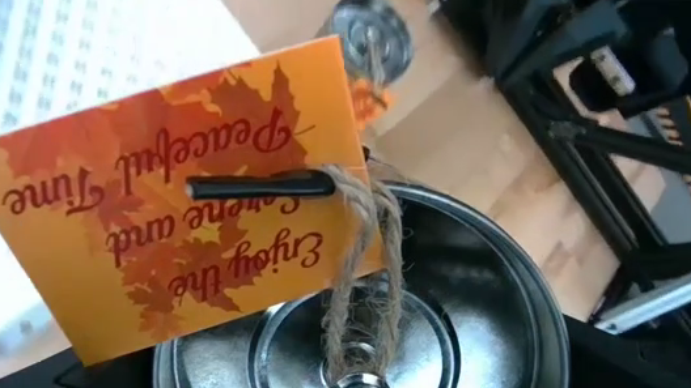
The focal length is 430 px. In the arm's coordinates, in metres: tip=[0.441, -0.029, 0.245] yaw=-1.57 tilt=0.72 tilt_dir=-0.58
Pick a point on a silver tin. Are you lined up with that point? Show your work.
Silver tin: pixel (361, 355)
Going straight down, the gripper lands at: (345, 309)
Offset right in the picture ≈ -0.012 m, ignoring height (the point only appears right of the landing spot because of the viewpoint)
Offset up in the picture ≈ -0.010 m
Picture right, in the arm's axes = (cos(yaw), sin(yaw)) = (cos(-1.57), sin(-1.57)) = (0.001, -1.000)
Picture up, in the arm's axes = (-sin(yaw), cos(yaw)) = (1.000, 0.001)
Move = offset right * picture right + offset up * picture up = -0.012 * (0.001, -1.000) + (-0.010) * (1.000, 0.001) = (-0.010, 0.012) m
New position = tip + move = (0.441, -0.029) + (-0.010, 0.012) = (0.431, -0.017) m
Length of the move = sqrt((-0.010)^2 + 0.012^2) = 0.016 m
Lined up (within 0.02 m)? 0.016 < 0.02, so yes
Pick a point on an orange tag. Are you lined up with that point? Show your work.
Orange tag: pixel (166, 173)
Going straight down, the gripper lands at: (345, 309)
Offset right in the picture ≈ -0.050 m
Offset up in the picture ≈ 0.016 m
Picture right, in the arm's axes = (cos(yaw), sin(yaw)) = (cos(-1.57), sin(-1.57)) = (0.001, -1.000)
Picture up, in the arm's axes = (-sin(yaw), cos(yaw)) = (1.000, 0.001)
Move = offset right * picture right + offset up * picture up = -0.050 * (0.001, -1.000) + 0.016 * (1.000, 0.001) = (0.016, 0.050) m
New position = tip + move = (0.441, -0.029) + (0.016, 0.050) = (0.457, 0.021) m
Length of the move = sqrt(0.016^2 + 0.050^2) = 0.052 m
Lined up (within 0.02 m)? 0.052 >= 0.02, so no
